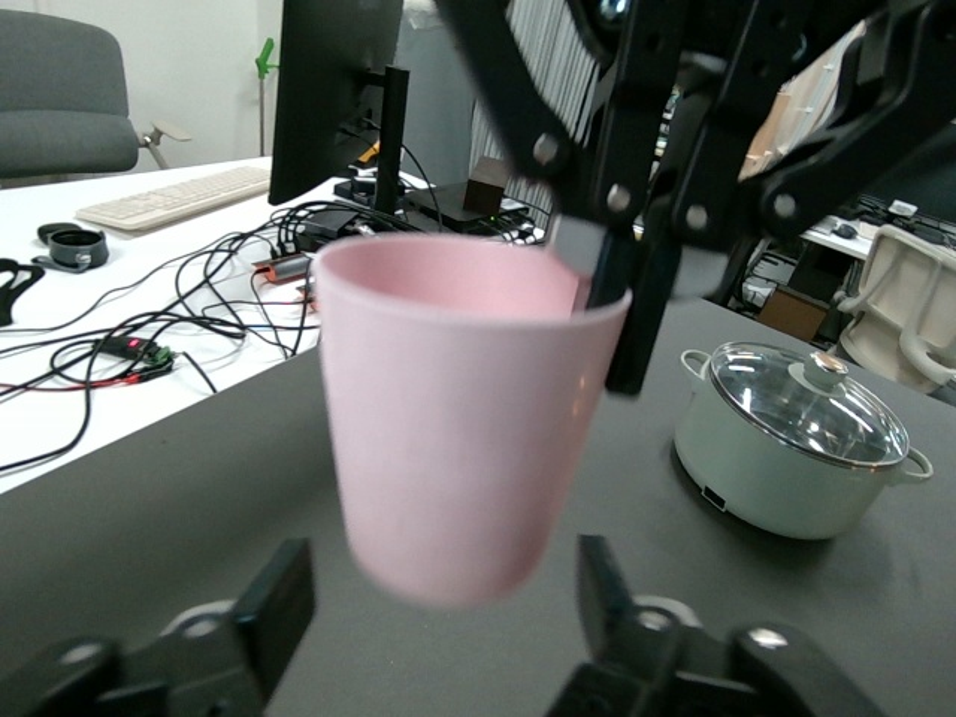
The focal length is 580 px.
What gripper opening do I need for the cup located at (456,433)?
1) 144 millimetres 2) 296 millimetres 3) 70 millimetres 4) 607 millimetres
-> 3
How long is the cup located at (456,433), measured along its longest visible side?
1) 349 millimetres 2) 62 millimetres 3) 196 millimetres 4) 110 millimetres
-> 4
